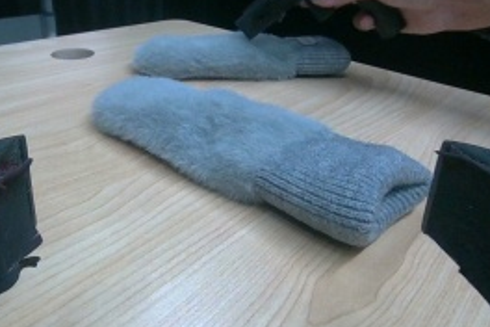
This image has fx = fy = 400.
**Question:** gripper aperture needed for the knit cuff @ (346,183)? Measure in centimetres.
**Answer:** It measures about 7 cm.

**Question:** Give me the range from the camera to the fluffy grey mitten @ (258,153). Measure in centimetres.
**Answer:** 22 cm, roughly.

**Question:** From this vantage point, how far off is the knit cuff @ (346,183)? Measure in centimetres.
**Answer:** Somewhere near 19 cm.

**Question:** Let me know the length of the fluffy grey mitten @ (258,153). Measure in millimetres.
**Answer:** Maybe 212 mm.

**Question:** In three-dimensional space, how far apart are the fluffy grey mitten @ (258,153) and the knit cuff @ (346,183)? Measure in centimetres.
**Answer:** They're about 5 cm apart.

